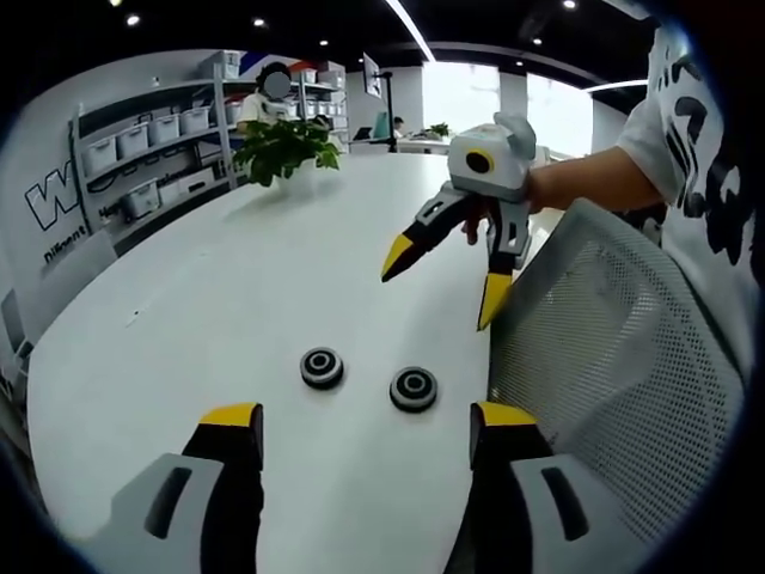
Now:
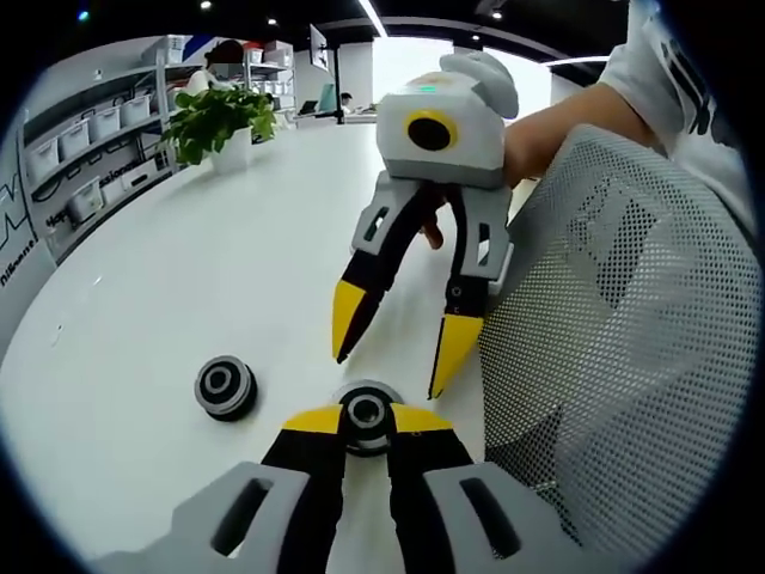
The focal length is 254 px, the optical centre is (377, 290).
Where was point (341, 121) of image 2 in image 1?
[394, 148]
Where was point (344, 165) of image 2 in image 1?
[402, 203]
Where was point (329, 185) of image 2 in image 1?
[390, 223]
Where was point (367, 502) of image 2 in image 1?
[409, 443]
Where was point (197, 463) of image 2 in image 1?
[292, 416]
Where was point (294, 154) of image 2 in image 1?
[355, 186]
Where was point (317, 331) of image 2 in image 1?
[385, 336]
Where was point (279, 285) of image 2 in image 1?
[357, 303]
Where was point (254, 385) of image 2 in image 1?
[342, 366]
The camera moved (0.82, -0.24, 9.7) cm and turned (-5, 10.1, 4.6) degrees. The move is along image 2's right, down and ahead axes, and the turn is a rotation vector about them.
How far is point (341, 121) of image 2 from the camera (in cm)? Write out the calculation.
In image 1: (394, 148)
Lens distortion: too large to triangulate
Depth ≈ 169.6 cm
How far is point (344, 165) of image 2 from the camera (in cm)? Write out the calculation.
In image 1: (402, 203)
Lens distortion: too large to triangulate
Depth ≈ 53.8 cm
